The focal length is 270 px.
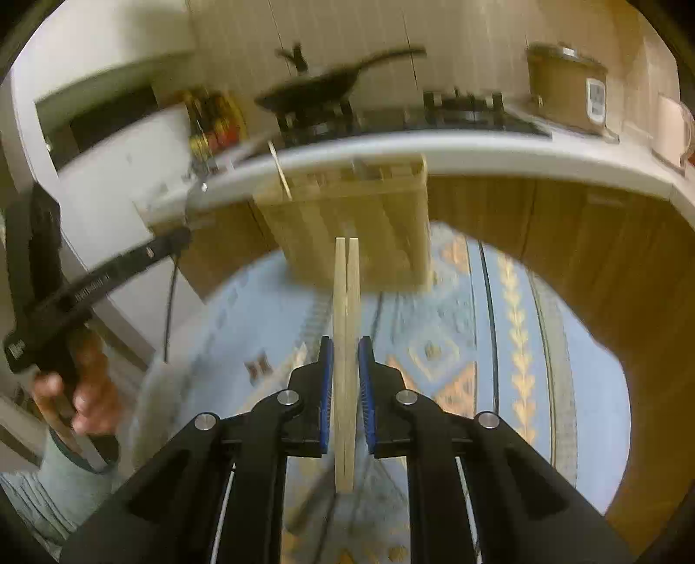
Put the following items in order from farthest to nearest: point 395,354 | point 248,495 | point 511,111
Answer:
point 511,111 > point 395,354 > point 248,495

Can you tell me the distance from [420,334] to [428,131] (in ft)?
1.30

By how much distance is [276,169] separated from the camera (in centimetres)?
45.8

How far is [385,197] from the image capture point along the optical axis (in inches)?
8.95

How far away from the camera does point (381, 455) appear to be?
0.07 metres

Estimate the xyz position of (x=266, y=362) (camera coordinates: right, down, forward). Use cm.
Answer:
(-9.5, 9.5, 29.9)

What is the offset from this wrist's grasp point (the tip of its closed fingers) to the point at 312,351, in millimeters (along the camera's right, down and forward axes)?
(-39, 42, 166)

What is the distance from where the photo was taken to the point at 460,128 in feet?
1.42

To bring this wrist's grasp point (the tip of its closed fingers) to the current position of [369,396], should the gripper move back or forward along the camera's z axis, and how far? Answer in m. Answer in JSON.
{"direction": "back", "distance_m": 0.047}

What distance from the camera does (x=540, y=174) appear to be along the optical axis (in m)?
0.35

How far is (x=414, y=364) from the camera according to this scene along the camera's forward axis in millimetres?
254

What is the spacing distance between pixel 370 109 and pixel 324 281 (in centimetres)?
69.9

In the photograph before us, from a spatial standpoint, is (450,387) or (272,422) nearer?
(272,422)

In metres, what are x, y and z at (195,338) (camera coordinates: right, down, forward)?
(-0.231, 0.086, 0.357)

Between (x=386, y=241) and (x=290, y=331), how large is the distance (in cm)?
16.1

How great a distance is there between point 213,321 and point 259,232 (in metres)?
0.29

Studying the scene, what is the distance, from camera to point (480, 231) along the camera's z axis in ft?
1.60

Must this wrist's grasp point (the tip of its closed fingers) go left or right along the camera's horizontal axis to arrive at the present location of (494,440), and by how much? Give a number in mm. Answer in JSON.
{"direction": "right", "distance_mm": 41}

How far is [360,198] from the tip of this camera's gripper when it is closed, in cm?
15.5

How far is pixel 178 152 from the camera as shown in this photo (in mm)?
717

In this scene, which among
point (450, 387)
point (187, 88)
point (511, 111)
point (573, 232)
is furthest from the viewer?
point (187, 88)

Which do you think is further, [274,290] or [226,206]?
[226,206]

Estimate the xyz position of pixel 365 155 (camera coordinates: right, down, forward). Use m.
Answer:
(0.032, -0.214, 0.413)

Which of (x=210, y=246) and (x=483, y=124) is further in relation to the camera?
(x=210, y=246)

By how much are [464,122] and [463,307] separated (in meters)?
0.45

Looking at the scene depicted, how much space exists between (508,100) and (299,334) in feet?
3.38

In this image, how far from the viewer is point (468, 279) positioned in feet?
1.01
